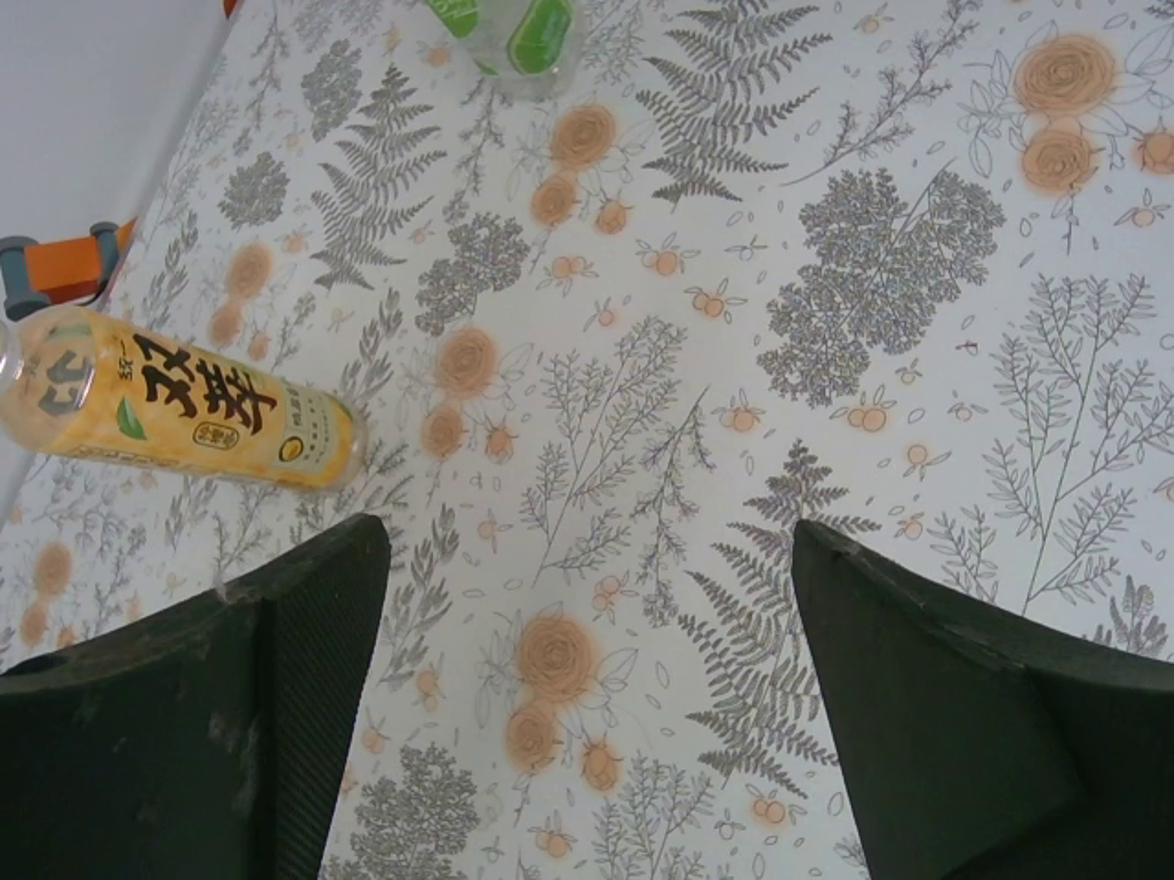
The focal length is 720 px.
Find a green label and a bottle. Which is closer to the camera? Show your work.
Green label: pixel (536, 44), depth ≈ 38.6 cm
Bottle: pixel (103, 389), depth ≈ 28.0 cm
Comparison: 28.0 < 38.6
Answer: bottle
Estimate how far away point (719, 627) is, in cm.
34.1
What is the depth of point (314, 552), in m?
0.122
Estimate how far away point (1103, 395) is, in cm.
30.0
